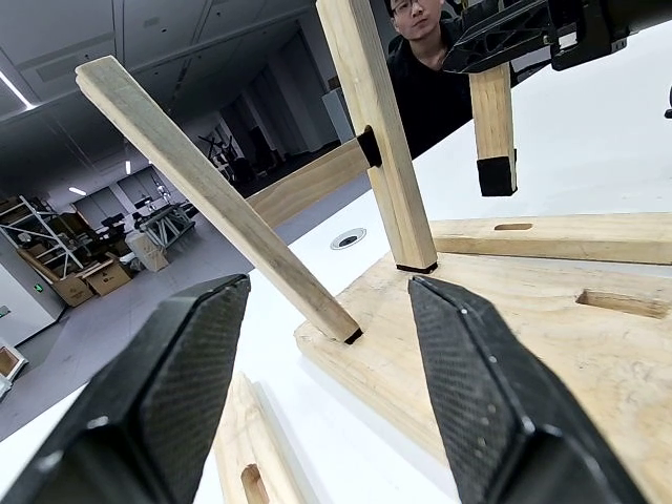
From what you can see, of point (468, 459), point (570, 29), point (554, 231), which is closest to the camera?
point (468, 459)

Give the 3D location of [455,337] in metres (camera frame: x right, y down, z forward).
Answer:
(0.025, 0.015, 0.067)

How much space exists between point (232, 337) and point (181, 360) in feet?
0.084

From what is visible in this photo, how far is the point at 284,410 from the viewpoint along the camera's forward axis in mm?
238

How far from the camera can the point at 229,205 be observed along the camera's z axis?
0.594 feet

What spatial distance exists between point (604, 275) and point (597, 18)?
0.449 ft

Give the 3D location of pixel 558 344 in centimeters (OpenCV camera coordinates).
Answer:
(11.0, 3.8, 15.7)

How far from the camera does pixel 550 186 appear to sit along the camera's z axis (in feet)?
1.142

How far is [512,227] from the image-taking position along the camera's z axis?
27.6cm

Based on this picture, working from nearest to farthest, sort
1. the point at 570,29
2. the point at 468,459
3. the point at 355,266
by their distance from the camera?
the point at 468,459 < the point at 570,29 < the point at 355,266

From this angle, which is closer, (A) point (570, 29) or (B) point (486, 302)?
(B) point (486, 302)

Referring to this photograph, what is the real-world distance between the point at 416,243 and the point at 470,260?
1.75 inches

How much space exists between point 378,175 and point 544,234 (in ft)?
0.444

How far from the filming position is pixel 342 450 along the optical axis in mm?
191

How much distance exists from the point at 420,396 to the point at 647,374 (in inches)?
3.68

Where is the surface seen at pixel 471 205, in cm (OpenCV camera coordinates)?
(16.8, -7.8, 39.1)

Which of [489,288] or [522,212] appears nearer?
[489,288]

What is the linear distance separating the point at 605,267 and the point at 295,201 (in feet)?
0.712

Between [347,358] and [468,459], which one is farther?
[347,358]

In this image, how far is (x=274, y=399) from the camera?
251 millimetres

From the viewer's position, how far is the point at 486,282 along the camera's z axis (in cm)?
21.9

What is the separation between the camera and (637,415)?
118 mm

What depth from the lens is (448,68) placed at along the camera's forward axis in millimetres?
232
